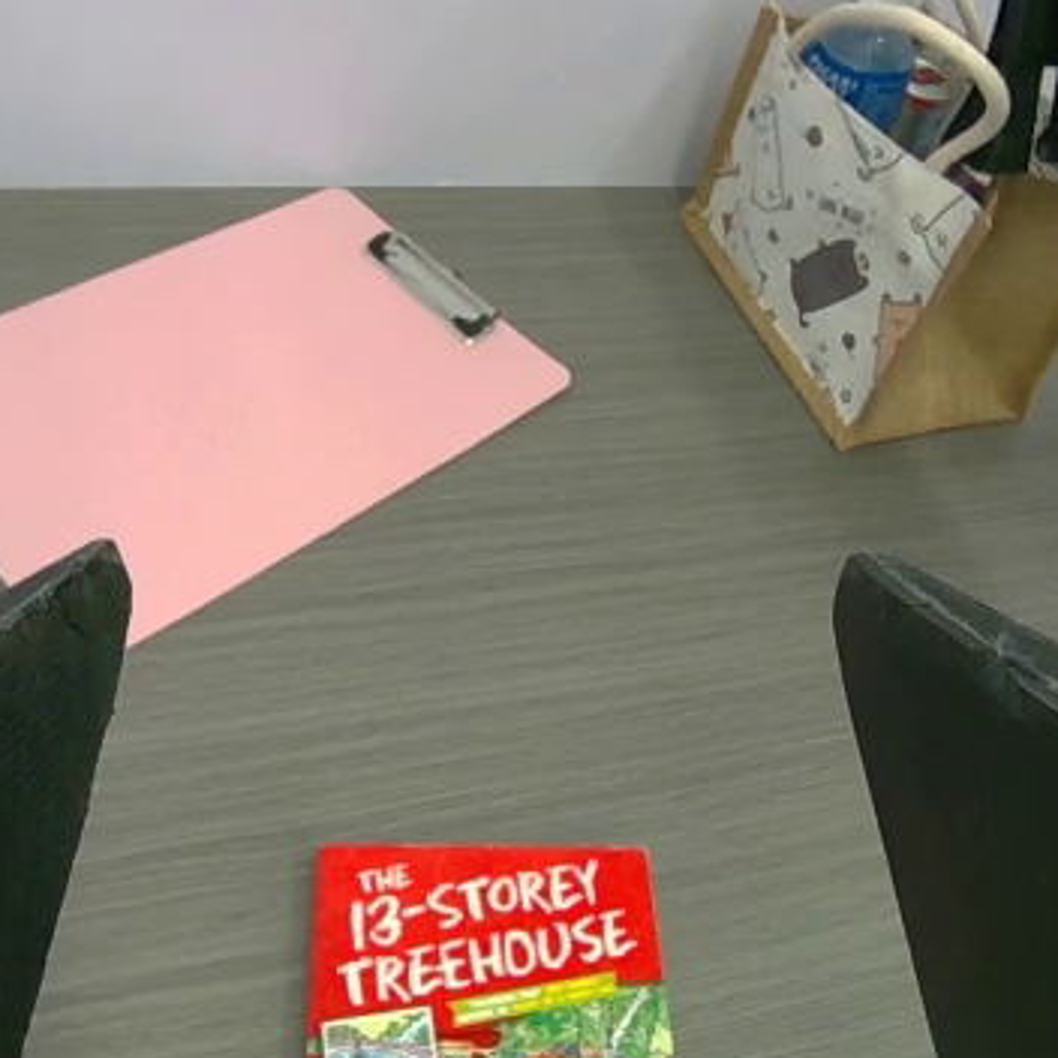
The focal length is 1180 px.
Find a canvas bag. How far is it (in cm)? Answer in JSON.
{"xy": [915, 308], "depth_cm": 62.2}
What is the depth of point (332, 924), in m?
0.43
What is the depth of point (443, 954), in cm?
42.7
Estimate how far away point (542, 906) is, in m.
0.45
